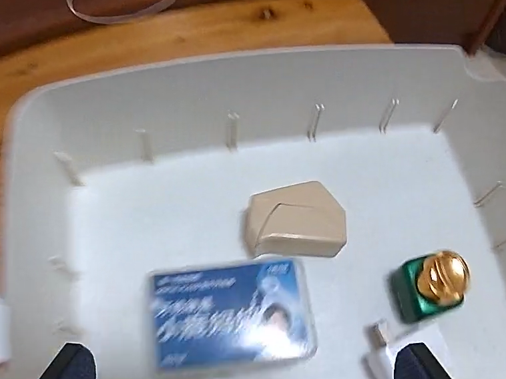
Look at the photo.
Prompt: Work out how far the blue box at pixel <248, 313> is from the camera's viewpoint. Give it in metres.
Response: 0.212 m, roughly.

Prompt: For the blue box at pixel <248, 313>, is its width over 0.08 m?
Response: no

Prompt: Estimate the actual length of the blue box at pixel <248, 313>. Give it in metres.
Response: Around 0.082 m, longest side.

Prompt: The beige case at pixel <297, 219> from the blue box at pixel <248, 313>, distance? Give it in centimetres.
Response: Around 6.6 cm, point to point.

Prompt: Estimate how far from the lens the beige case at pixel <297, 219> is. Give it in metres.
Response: Depth: 0.242 m.

